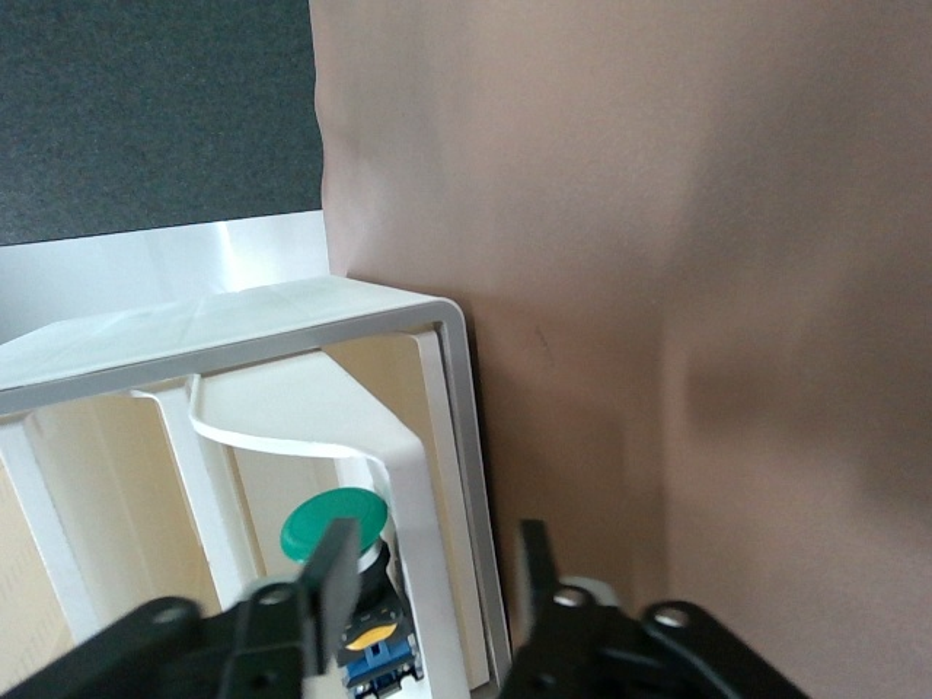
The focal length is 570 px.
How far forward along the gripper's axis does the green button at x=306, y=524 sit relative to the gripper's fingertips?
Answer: 3.5 centimetres
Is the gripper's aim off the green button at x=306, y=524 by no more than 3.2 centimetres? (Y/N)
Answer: N
